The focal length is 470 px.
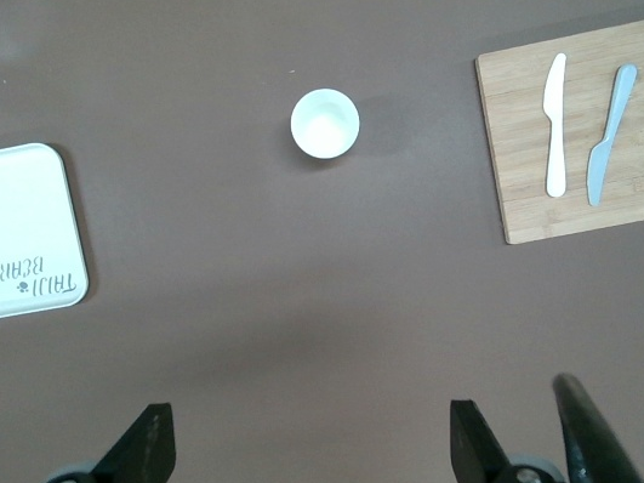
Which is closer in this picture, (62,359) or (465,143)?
(465,143)

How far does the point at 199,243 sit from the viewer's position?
0.630 meters

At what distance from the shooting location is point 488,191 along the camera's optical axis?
589 millimetres

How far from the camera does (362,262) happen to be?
2.008 ft

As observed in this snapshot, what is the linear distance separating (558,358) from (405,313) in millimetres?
208

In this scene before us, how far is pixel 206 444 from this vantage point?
0.654m

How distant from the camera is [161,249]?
2.083ft

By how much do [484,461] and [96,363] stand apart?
2.160ft

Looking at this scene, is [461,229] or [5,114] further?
[5,114]

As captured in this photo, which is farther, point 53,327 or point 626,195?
point 53,327

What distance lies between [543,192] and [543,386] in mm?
255

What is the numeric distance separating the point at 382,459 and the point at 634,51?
610mm

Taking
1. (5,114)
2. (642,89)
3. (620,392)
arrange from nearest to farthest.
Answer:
(642,89) → (620,392) → (5,114)

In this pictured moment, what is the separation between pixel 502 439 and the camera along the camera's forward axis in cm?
61.5

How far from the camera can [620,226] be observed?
57.6 cm

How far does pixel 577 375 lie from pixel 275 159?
1.590 ft

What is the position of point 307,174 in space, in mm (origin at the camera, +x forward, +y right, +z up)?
(609, -18, 87)

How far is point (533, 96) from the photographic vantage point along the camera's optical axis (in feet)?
1.842

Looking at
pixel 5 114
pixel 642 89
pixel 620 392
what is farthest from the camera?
pixel 5 114

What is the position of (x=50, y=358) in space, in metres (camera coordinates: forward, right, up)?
(0.664, -0.376, -0.162)

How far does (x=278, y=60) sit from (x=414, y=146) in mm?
205

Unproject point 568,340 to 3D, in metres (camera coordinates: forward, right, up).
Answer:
(0.595, 0.321, -0.129)

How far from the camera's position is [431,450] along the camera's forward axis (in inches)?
24.61
